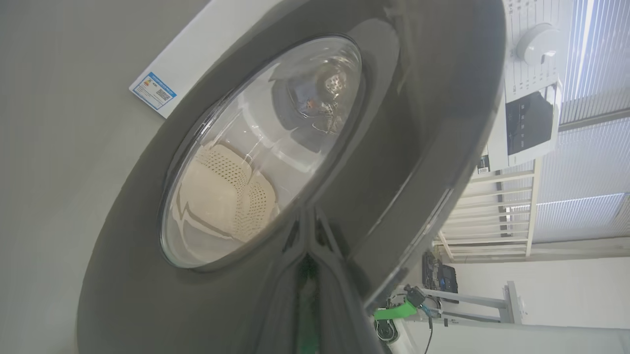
Calculate the distance from the point at (158, 73) to the blue label sticker seen at (153, 91).
(a) 15.6 centimetres
(b) 7.1 centimetres
(c) 1.5 centimetres
(d) 3.3 centimetres
Answer: (b)
Need to know how much deeper the point at (158, 73) is than the point at (56, 262).
(a) 6.6 centimetres
(b) 9.5 centimetres
(c) 13.9 centimetres
(d) 20.2 centimetres
Answer: (b)
Distance of the point at (58, 65) from the lens?
(a) 46.2 centimetres
(b) 100.3 centimetres
(c) 9.8 centimetres
(d) 21.3 centimetres
Answer: (a)
